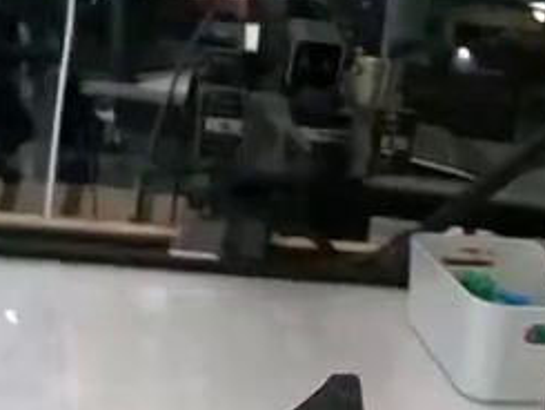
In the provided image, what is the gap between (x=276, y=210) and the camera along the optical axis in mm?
812

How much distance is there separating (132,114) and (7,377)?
703 millimetres

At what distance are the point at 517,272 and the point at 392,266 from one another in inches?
6.24

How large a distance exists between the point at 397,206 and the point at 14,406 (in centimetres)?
66.9

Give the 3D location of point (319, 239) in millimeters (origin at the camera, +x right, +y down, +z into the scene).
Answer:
(58, 42, 861)

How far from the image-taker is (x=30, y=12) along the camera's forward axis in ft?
9.661

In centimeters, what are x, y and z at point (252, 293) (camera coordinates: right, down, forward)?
(-1.8, 9.1, 74.4)

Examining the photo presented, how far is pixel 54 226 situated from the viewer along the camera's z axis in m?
0.851

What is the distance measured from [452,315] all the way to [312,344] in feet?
0.427

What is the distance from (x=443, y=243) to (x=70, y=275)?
37.8 centimetres

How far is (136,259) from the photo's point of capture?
2.605 ft

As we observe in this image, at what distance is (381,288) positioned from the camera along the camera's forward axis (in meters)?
0.795

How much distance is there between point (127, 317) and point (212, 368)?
0.410 ft

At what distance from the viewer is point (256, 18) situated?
0.648m

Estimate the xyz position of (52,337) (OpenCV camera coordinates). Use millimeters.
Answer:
(-178, 110, 609)

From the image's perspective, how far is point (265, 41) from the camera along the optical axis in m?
0.641

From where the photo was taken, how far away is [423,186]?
1.069 m

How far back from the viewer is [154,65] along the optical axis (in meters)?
1.164
